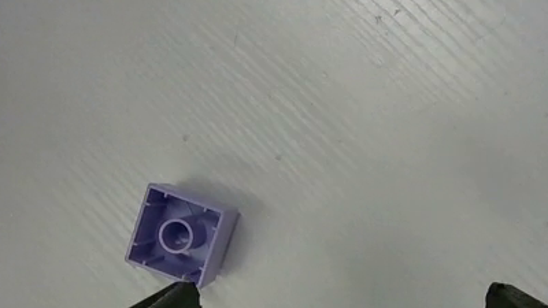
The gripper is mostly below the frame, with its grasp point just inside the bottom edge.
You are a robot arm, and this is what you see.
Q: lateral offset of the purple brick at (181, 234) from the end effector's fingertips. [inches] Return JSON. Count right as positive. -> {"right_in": -2.4}
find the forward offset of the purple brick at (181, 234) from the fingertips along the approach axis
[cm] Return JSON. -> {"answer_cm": 4.9}
